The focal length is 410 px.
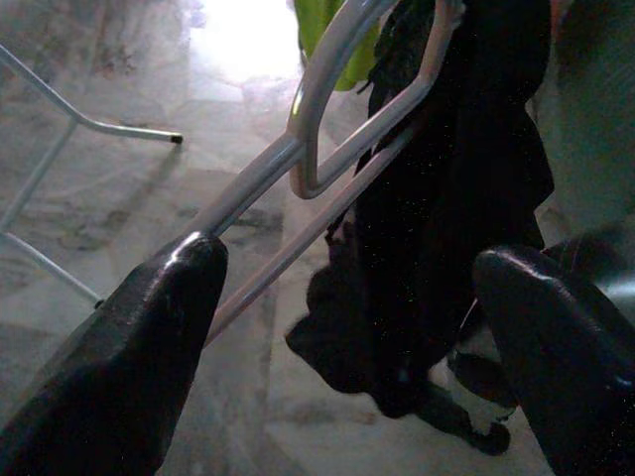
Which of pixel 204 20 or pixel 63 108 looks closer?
pixel 63 108

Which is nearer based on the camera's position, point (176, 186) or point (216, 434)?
point (216, 434)

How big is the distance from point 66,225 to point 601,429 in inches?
41.88

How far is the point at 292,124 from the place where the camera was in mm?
137

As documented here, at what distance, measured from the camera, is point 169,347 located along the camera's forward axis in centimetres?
6.8

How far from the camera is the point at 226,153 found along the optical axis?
104.9 cm

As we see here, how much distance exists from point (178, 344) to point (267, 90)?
122.1cm

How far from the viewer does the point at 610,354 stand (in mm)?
62

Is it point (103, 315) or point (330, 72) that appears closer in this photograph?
point (103, 315)

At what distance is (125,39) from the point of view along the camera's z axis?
1317 millimetres

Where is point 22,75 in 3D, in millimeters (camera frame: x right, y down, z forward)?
(-617, -334, 822)

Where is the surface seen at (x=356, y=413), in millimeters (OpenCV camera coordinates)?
(63, 319, 726)

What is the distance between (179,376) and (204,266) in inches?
0.86

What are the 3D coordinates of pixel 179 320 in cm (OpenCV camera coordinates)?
(-2.5, 1.5, 7.1)

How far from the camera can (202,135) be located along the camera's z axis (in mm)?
1082

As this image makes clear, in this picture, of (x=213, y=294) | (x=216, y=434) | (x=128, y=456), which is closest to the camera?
(x=128, y=456)

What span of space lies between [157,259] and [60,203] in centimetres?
105.4

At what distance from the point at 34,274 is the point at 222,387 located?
492 millimetres

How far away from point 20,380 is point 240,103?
2.763ft

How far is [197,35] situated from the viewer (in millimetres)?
1342

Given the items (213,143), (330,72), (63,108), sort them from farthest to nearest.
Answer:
(213,143)
(63,108)
(330,72)

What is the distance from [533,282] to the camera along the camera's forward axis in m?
0.076

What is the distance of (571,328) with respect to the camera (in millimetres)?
68
